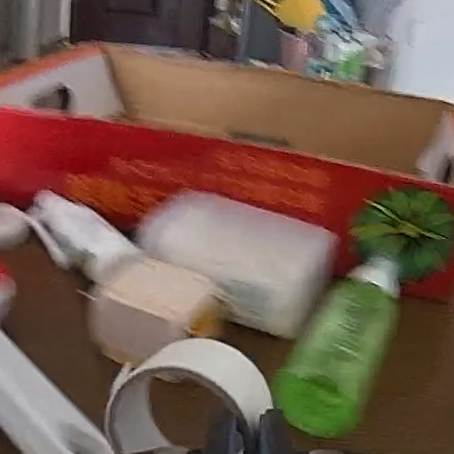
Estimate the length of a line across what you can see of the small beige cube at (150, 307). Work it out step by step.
Physical span ≈ 5.8 cm
Endpoints: (90, 328), (214, 285)
Span in the image = √((214 - 90)² + (328 - 285)²) = 131 px
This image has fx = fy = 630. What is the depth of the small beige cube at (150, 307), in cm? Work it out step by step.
Depth = focal length · physical span / span in the image = 630 · 5.8 / 131 = 27.9 cm
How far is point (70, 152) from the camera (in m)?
0.360
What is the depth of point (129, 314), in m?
0.261
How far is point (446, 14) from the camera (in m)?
1.636
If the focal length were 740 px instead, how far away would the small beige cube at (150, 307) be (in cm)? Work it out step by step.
Depth = focal length · physical span / span in the image = 740 · 5.8 / 131 = 32.8 cm
